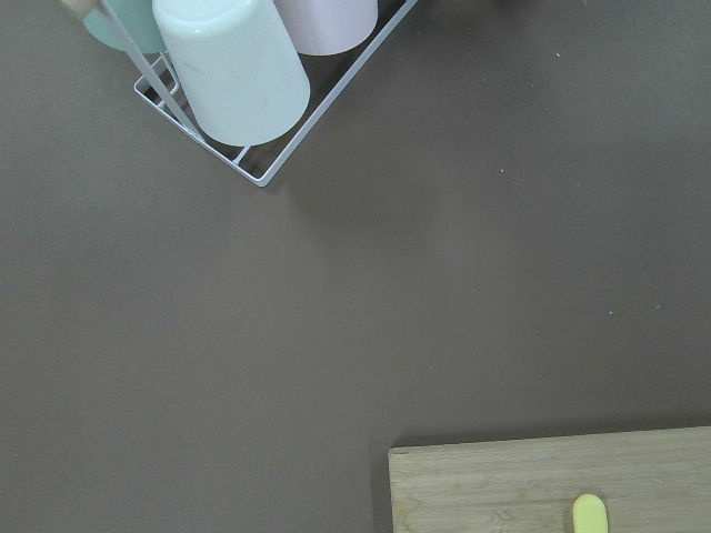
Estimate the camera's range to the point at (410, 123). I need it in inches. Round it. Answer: The depth is 16in.
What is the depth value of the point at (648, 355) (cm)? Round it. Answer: 38cm.
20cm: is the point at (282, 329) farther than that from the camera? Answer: Yes.
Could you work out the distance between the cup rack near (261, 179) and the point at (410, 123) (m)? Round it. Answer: roughly 0.13m
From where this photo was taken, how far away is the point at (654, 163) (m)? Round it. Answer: About 0.40m from the camera.
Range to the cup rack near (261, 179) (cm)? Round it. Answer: I'd say 40cm.
